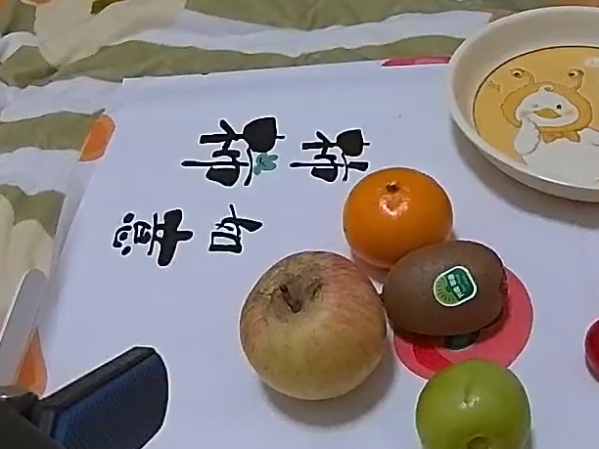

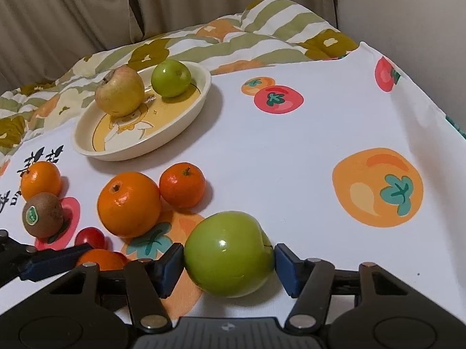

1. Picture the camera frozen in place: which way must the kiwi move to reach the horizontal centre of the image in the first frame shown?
Left
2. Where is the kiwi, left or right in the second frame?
Left
